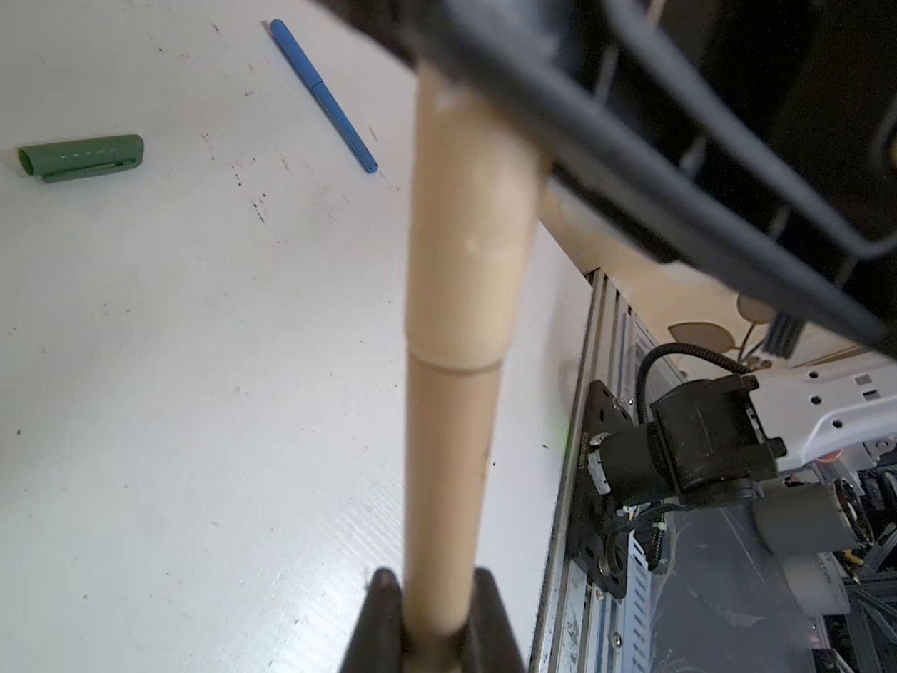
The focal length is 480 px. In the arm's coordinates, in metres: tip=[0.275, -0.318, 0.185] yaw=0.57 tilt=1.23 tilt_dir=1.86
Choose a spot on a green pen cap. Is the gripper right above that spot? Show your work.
Green pen cap: at (98, 156)
Spot straight below the gripper: (172, 668)
Offset right in the image ≈ -0.108 m
Offset up in the image ≈ 0.201 m
Image right, in the arm's axes = (cos(yaw), sin(yaw)) = (cos(0.57), sin(0.57)) = (0.842, 0.540)
Image up, in the arm's axes = (-sin(yaw), cos(yaw)) = (-0.540, 0.842)
Move = offset right × image right + offset up × image up = -0.108 × (0.842, 0.540) + 0.201 × (-0.540, 0.842) = (-0.199, 0.111) m
Goal = tip + move = (0.275, -0.318) + (-0.199, 0.111) = (0.076, -0.207) m
Distance to move = √((-0.199)² + 0.111²) = 0.228 m
Lined up (within 0.02 m)? 0.228 ≥ 0.02, so no
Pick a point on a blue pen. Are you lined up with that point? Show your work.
Blue pen: at (284, 37)
Spot straight below the gripper: (172, 668)
Offset right in the image ≈ -0.049 m (measured parallel to the ground, though from here the point appears right of the landing spot)
Offset up in the image ≈ 0.401 m
Image right, in the arm's axes = (cos(yaw), sin(yaw)) = (cos(0.57), sin(0.57)) = (0.842, 0.540)
Image up, in the arm's axes = (-sin(yaw), cos(yaw)) = (-0.540, 0.842)
Move = offset right × image right + offset up × image up = -0.049 × (0.842, 0.540) + 0.401 × (-0.540, 0.842) = (-0.258, 0.311) m
Goal = tip + move = (0.275, -0.318) + (-0.258, 0.311) = (0.017, -0.007) m
Distance to move = √((-0.258)² + 0.311²) = 0.404 m
Lined up (within 0.02 m)? 0.404 ≥ 0.02, so no
